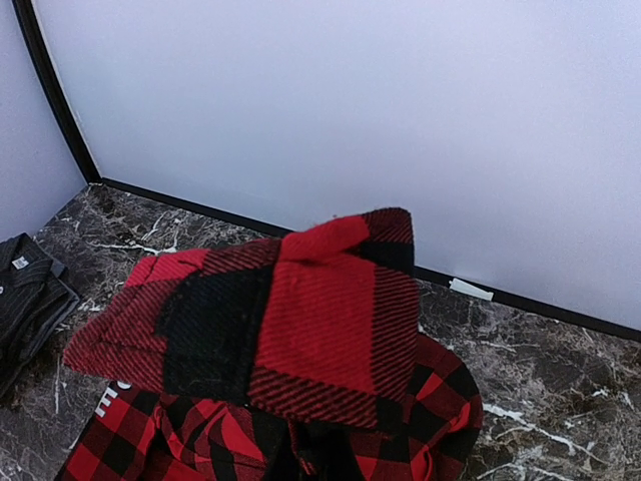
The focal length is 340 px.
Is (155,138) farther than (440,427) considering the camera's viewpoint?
Yes

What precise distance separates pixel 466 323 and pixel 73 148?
829 millimetres

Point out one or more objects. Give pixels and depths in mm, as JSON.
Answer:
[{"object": "flannel", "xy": [300, 321], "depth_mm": 64}, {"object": "dark charcoal shirt", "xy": [29, 291], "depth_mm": 382}]

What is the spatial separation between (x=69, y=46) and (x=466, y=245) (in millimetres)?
735

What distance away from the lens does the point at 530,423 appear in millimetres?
288

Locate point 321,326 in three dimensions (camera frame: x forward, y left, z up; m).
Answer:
(0.064, -0.002, -0.016)

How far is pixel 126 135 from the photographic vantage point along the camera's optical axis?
55.7 centimetres

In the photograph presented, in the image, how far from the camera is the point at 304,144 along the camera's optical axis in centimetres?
41.5

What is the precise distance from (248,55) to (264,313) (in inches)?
14.81

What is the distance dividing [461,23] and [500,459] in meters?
0.42

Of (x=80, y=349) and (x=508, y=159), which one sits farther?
(x=508, y=159)

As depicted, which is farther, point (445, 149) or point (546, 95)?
point (445, 149)

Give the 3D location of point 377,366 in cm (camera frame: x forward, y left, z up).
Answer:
(6.2, -1.2, -2.4)

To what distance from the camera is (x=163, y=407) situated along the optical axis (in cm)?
30.5

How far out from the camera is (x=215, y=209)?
1.876 ft

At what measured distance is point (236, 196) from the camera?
54.1cm

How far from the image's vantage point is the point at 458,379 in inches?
12.61

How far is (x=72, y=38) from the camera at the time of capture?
43.1 centimetres
